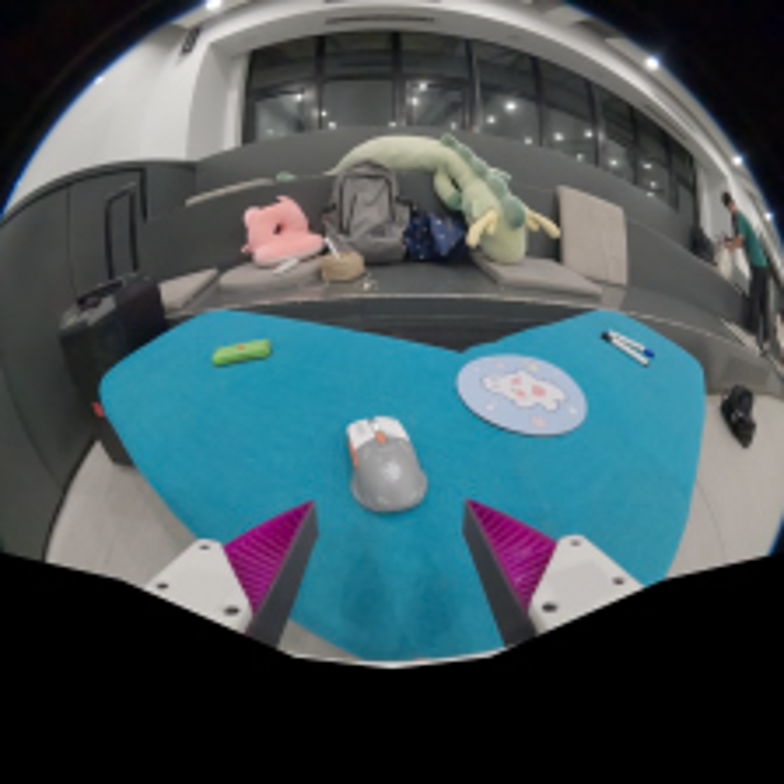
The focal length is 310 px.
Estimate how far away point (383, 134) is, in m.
1.32
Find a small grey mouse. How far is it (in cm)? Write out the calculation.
Location: (386, 470)
Edges: (353, 466), (416, 462)
Apparent size = √((416 - 353)² + (466 - 462)²) = 63 px
Physical size ≈ 5.9 cm
Depth = focal length × physical size / apparent size = 310 × 5.9 / 63 = 29.0 cm
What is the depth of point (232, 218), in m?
1.10
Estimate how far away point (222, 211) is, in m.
1.07
